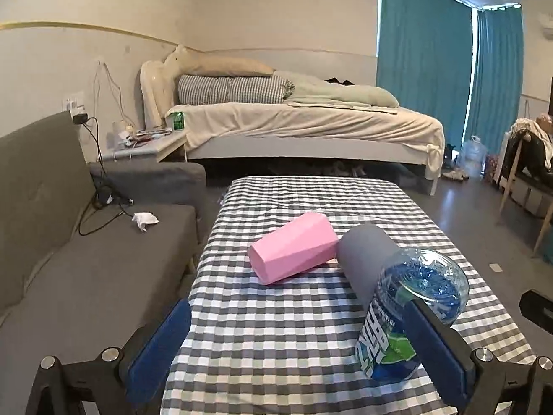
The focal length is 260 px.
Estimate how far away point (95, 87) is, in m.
0.88
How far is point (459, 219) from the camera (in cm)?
156.7
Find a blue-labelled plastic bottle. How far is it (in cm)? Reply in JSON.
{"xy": [428, 275], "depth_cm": 16.4}
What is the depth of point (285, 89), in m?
1.71
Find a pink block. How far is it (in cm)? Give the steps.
Pixel: (302, 244)
Endpoints: (254, 271), (332, 228)
Apparent size = sqrt((332 - 254)**2 + (271 - 228)**2) = 89 px
True size ~ 10.5 cm
Distance from the camera = focal length * true size / apparent size = 260 * 10.5 / 89 = 30.7 cm
